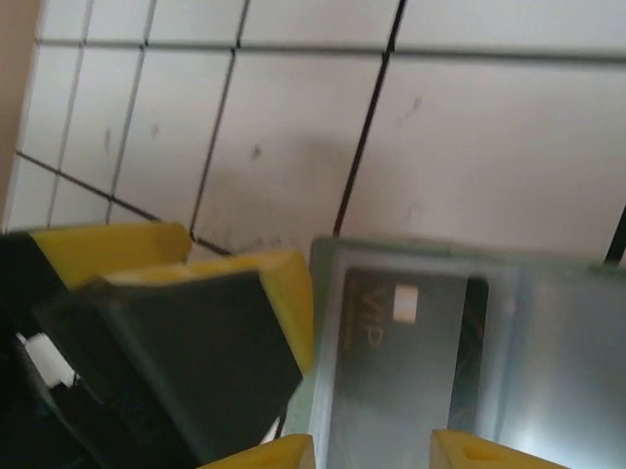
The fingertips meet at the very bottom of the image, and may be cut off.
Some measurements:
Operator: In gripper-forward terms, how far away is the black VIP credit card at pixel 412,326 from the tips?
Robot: Approximately 7.2 centimeters.
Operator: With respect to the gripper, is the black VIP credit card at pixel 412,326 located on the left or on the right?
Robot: Right, no doubt.
